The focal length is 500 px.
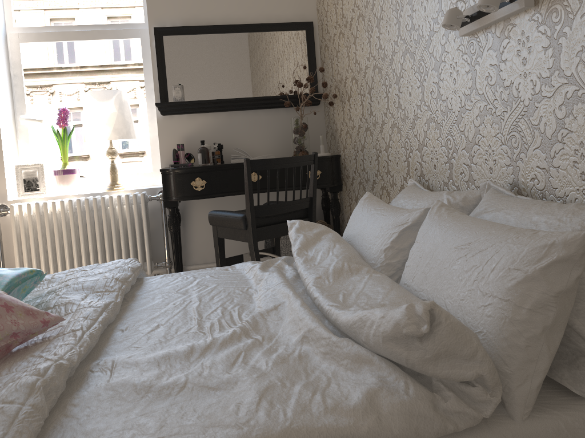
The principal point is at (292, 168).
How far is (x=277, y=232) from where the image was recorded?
2523 millimetres

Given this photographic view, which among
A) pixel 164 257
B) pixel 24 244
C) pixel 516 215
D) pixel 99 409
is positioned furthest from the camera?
pixel 164 257

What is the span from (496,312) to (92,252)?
275cm

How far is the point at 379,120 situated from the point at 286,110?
3.74 ft

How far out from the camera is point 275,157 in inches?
135

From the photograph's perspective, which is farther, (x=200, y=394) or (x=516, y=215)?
(x=516, y=215)

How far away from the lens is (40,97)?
342cm

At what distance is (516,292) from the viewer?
86cm

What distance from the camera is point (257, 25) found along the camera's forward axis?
3.37 m

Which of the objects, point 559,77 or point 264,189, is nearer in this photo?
point 559,77

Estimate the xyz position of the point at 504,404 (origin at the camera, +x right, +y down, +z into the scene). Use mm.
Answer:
(351, 392, 835)

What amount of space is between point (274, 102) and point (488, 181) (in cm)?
213

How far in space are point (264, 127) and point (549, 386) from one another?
8.80 feet

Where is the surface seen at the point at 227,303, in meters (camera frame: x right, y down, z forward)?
(-0.18, 0.37, 1.39)

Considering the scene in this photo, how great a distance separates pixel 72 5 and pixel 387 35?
2.36m

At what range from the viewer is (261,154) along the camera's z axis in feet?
11.2

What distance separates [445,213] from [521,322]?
0.42 metres

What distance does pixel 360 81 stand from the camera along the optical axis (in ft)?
8.67

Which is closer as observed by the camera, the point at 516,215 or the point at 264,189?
the point at 516,215

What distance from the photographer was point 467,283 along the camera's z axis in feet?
3.20

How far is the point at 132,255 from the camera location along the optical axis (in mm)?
3145

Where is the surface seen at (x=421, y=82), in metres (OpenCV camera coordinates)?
(0.49, -0.32, 1.91)

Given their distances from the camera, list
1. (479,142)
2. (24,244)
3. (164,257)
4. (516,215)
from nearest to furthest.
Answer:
(516,215) → (479,142) → (24,244) → (164,257)
